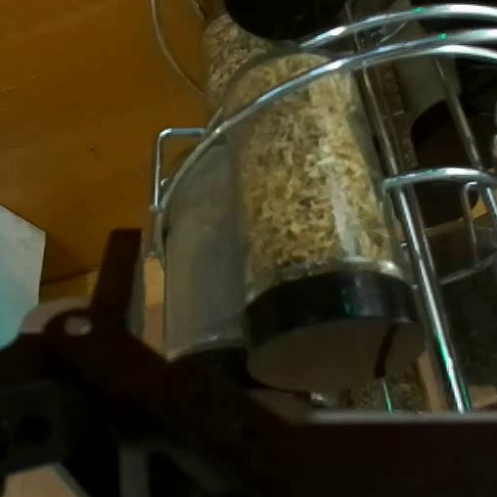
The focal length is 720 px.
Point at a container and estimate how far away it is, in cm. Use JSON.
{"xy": [328, 316], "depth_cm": 15.9}
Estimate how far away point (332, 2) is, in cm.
23.1
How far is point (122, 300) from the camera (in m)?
0.125
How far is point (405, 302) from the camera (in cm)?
16.6
